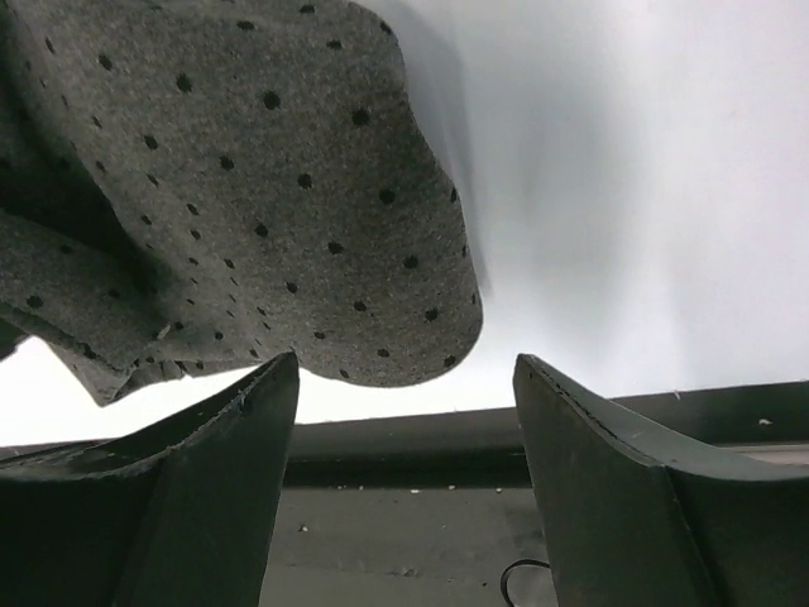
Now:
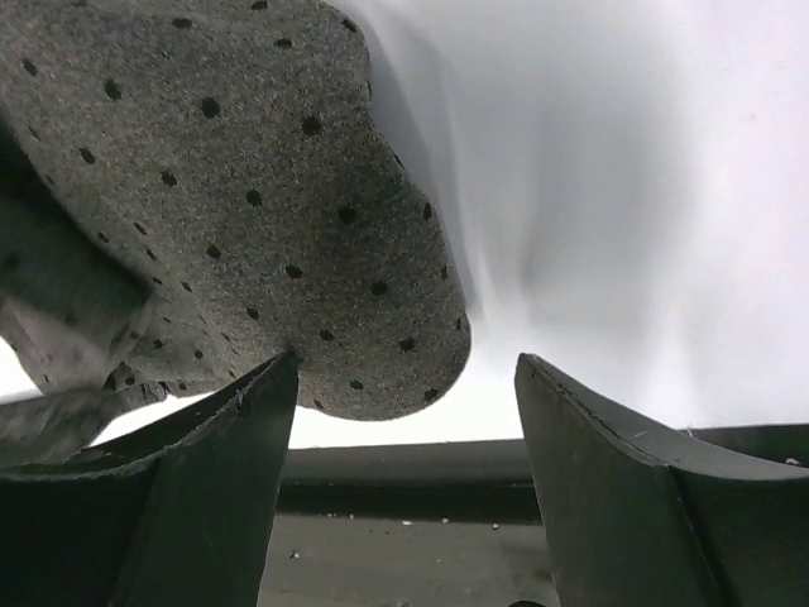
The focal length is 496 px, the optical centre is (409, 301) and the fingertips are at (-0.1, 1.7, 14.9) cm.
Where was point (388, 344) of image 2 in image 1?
[415, 313]
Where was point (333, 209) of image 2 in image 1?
[374, 191]
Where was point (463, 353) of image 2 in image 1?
[477, 325]
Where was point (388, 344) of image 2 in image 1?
[415, 313]
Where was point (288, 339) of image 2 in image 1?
[324, 311]
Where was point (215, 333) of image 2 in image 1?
[248, 309]
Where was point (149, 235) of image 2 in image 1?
[201, 215]
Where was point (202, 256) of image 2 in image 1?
[250, 234]
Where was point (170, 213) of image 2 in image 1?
[224, 194]
